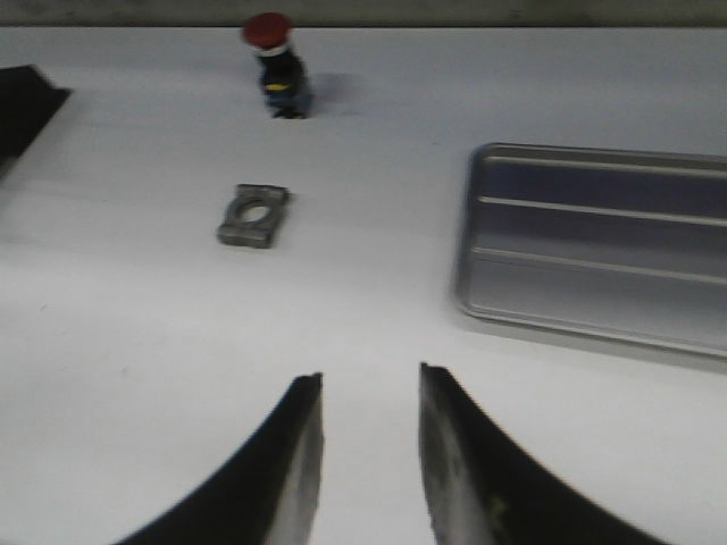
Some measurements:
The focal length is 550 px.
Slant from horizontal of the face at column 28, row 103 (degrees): 78
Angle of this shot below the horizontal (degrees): 55
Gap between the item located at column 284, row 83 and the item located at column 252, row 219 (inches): 3.1
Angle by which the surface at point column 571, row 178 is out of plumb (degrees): 89
